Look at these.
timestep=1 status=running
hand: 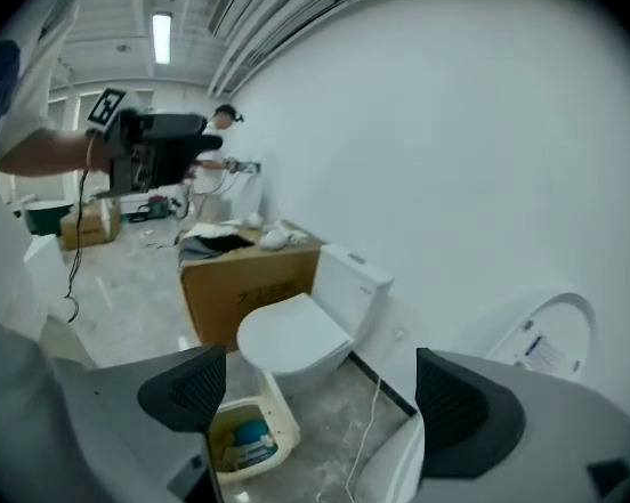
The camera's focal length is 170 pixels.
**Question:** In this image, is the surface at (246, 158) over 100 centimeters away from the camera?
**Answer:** Yep.

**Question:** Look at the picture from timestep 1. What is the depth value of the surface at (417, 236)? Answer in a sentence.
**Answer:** The surface at (417, 236) appears at a camera distance of 67.0 centimeters.

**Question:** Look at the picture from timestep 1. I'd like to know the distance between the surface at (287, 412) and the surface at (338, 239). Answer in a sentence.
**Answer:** As the crow flies, the surface at (287, 412) to the surface at (338, 239) is 88.6 centimeters.

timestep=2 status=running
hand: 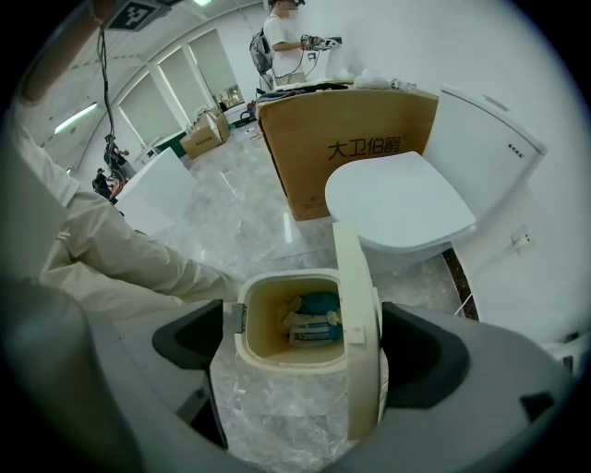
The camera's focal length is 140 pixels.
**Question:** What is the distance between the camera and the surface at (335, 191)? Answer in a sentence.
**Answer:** Relative to the camera, the surface at (335, 191) sits at a depth of 38.8 centimeters.

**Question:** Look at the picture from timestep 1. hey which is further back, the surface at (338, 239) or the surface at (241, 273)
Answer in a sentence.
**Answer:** Between the surface at (338, 239) and the surface at (241, 273), the object deeper in the scene is the surface at (338, 239).

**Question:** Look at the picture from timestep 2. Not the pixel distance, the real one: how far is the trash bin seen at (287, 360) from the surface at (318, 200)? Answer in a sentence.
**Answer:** Taking depth into account, the trash bin seen at (287, 360) and the surface at (318, 200) are 69.2 centimeters apart.

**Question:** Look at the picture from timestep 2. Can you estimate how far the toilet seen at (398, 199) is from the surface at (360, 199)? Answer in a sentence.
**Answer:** A string stretched from the surface at (360, 199) to the toilet seen at (398, 199) would measure 11.1 centimeters.

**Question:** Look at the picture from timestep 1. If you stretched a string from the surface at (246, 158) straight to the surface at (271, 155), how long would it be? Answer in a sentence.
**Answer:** The distance of the surface at (246, 158) from the surface at (271, 155) is about 77.9 centimeters.

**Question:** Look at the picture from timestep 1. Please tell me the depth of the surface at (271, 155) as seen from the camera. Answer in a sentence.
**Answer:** From where the picture was taken, the surface at (271, 155) is about 159.7 centimeters away.

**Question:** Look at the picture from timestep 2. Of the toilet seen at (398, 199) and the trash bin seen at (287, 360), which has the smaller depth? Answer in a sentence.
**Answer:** Of the toilet seen at (398, 199) and the trash bin seen at (287, 360), the one in front from the camera's view is the trash bin.

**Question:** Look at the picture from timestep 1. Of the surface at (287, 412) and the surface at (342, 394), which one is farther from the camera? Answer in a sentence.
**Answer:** Given the surface at (342, 394) and the surface at (287, 412), the farther one from the lens is the surface at (342, 394).

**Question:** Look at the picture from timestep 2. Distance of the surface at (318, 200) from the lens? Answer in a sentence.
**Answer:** The surface at (318, 200) appears at a camera distance of 74.0 centimeters.

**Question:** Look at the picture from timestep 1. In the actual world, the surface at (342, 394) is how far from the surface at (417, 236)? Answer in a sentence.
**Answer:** From the surface at (342, 394) to the surface at (417, 236) it is 92.7 centimeters.

